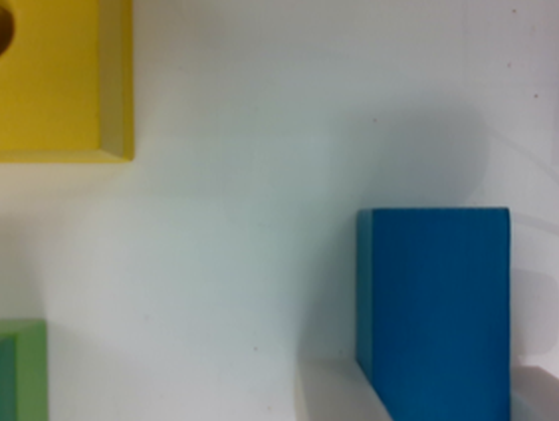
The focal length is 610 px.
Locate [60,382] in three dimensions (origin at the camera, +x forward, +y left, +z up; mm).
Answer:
(151, 54, -42)

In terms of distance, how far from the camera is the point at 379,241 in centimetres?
12.6

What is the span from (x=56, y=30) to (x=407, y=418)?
0.344ft

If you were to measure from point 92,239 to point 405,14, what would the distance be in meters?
0.10

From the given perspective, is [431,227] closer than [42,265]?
Yes

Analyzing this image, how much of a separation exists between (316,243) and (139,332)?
4.9 centimetres

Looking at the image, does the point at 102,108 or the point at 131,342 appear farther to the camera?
the point at 131,342

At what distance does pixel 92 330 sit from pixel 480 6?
4.92 inches

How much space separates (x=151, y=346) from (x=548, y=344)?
0.325 ft

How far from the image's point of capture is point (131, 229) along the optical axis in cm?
15.1

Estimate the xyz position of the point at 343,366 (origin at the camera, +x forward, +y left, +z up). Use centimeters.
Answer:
(14.5, -1.5, -3.7)

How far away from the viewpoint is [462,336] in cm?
12.4

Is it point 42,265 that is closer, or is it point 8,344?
point 8,344

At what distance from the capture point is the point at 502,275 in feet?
0.41

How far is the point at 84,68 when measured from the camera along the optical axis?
122 mm

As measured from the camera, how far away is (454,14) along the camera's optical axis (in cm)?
15.2

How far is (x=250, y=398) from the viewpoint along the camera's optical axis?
0.15 m

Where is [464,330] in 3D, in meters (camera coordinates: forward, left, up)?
(0.124, -0.038, -0.024)

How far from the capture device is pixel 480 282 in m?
0.12

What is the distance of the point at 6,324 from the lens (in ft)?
0.47
